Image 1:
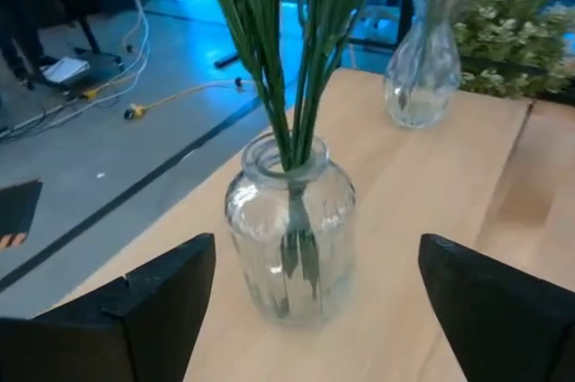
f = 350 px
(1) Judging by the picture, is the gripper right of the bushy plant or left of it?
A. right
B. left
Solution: B
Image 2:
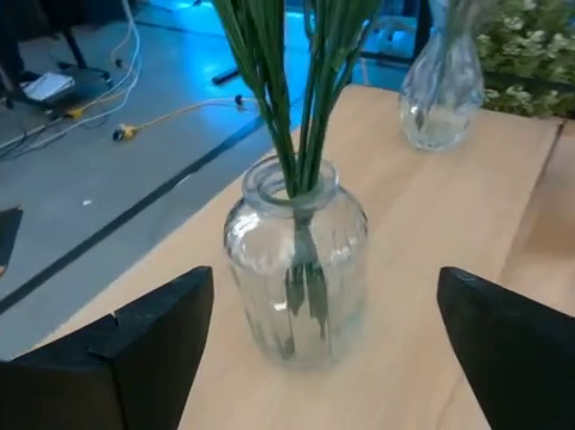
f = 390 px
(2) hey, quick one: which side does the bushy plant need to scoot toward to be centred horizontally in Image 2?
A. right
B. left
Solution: B
